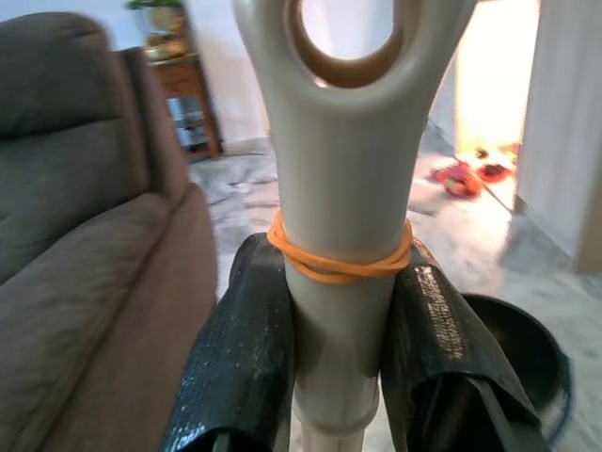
Determine whether point (379, 374) is positioned farther from the camera than point (118, 101).
Answer:
No
Compute the norm of the vector from point (131, 112) to point (277, 302).
Answer:
983mm
Say how far point (118, 101) is from point (253, 239).
Answer:
932mm
